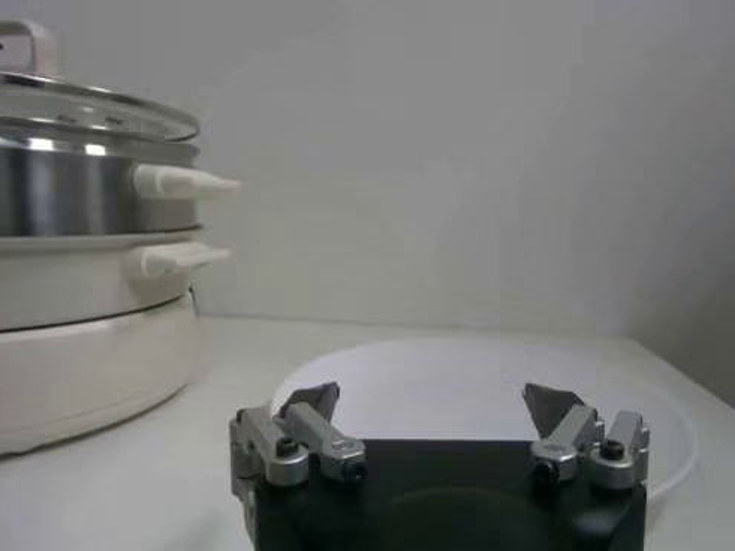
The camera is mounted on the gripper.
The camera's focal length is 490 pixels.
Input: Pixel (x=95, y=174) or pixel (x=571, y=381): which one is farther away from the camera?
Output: pixel (x=571, y=381)
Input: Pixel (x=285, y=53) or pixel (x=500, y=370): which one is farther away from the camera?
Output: pixel (x=285, y=53)
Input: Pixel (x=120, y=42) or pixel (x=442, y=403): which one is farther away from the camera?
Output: pixel (x=120, y=42)
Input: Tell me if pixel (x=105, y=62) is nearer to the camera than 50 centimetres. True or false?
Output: False
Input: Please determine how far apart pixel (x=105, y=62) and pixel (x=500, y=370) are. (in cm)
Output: 68.7
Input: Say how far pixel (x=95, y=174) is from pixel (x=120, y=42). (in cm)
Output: 48.7
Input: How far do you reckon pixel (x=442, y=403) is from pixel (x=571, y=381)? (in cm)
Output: 13.0
